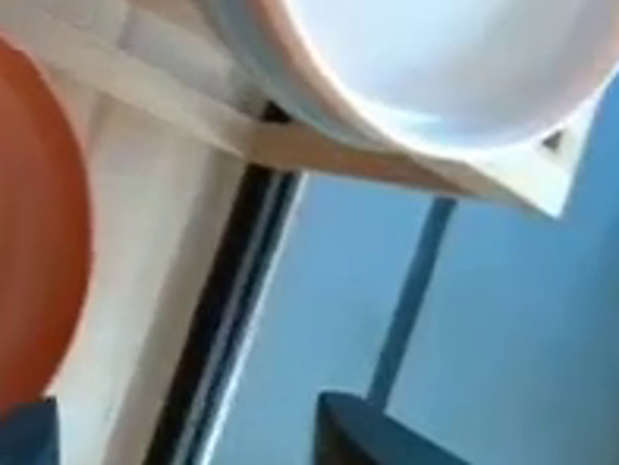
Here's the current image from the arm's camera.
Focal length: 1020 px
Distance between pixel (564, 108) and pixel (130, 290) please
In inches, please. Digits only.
9.4
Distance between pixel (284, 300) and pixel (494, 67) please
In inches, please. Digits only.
59.3
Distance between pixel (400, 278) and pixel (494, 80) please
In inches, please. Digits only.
67.9
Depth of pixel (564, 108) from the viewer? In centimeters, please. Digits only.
29.9
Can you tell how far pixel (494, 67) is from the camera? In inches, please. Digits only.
11.7
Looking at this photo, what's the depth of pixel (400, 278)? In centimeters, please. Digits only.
201.2
